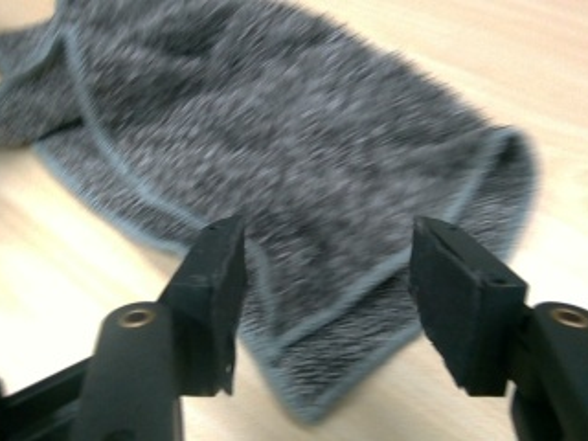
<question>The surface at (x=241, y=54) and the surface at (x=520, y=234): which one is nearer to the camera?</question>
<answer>surface at (x=520, y=234)</answer>
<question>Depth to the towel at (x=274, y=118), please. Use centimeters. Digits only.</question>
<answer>19.4</answer>
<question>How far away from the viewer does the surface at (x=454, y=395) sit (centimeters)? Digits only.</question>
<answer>13.5</answer>
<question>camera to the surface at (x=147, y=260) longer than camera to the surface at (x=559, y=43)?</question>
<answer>No.</answer>
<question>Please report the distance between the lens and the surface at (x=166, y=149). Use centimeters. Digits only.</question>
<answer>18.8</answer>
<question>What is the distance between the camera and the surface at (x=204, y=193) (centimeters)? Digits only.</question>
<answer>17.6</answer>
